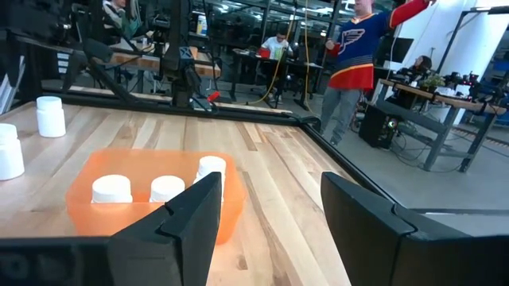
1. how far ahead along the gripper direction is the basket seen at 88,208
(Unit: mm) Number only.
111
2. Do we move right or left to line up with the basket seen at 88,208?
left
